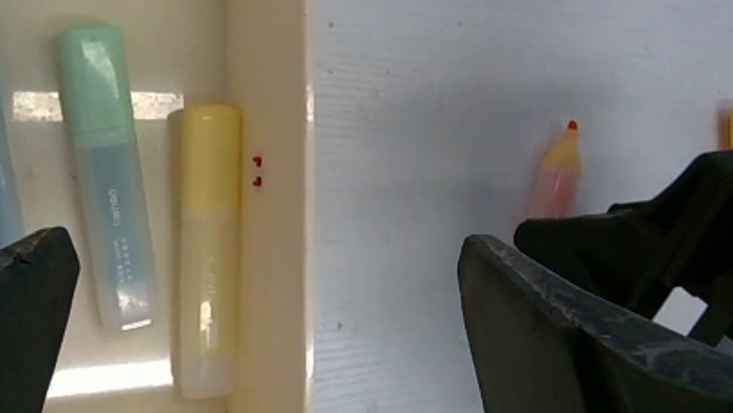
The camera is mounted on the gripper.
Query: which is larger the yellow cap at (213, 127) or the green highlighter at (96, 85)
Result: green highlighter
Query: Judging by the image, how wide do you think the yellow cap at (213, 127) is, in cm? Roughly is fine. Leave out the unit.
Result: 2
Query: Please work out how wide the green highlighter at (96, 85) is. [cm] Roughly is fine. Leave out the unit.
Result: 2
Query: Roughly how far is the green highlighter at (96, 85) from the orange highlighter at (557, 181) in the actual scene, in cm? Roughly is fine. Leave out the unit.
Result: 23
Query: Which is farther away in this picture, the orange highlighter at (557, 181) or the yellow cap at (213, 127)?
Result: orange highlighter
